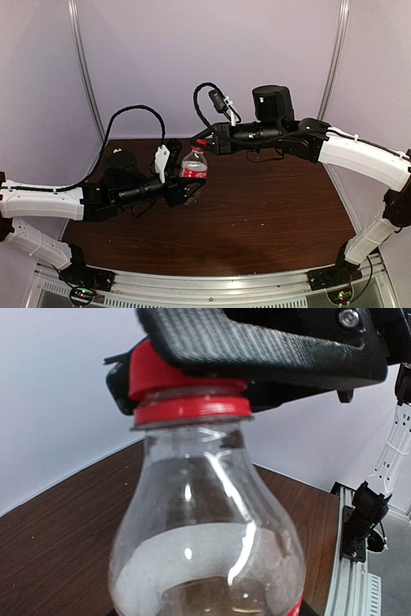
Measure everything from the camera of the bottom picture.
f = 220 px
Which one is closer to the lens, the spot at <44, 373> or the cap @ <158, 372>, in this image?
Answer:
Going with the cap @ <158, 372>.
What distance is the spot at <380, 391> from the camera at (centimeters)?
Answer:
About 47.7 cm.
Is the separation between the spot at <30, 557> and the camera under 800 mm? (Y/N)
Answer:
Y.
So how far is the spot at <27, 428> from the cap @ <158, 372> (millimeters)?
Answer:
My estimate is 585 mm.
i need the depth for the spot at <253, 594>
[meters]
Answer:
The depth is 0.048 m.
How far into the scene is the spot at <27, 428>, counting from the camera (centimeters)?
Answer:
42.9 cm.
